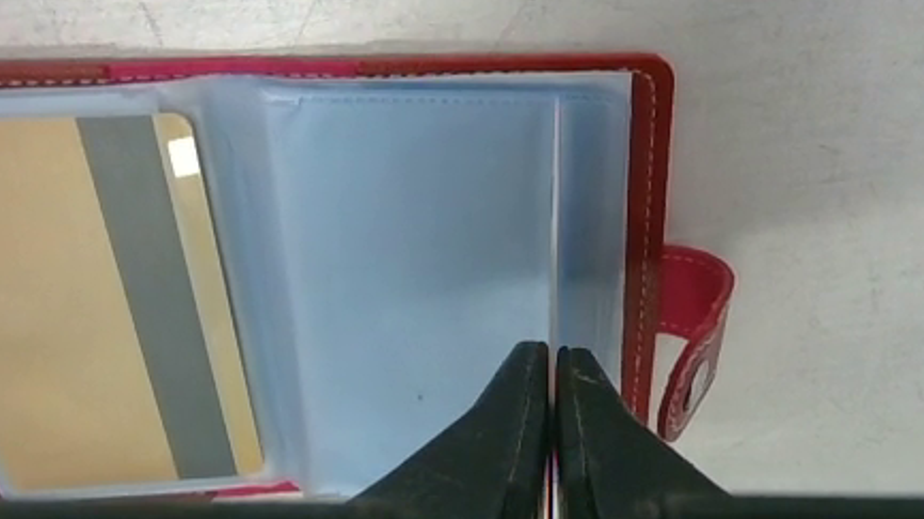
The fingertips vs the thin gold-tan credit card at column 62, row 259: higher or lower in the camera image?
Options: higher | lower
lower
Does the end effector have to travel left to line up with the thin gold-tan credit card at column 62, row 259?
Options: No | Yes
Yes
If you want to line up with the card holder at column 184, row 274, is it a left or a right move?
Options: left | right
left
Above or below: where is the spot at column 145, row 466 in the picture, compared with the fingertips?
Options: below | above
below
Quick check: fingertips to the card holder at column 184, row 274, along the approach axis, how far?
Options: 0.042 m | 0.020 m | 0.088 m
0.020 m
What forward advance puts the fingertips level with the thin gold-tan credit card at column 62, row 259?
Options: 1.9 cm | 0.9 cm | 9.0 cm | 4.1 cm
1.9 cm
